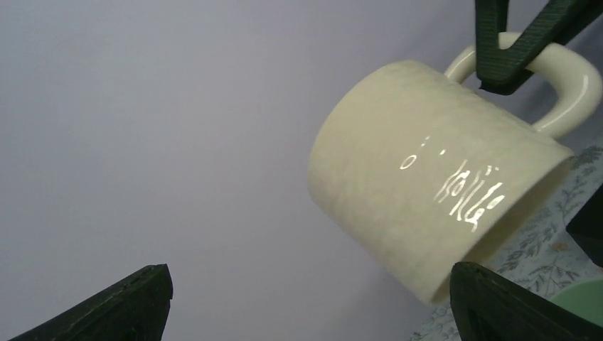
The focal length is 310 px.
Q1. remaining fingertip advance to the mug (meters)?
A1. 0.042 m

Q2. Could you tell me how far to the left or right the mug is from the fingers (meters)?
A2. Right 0.052 m

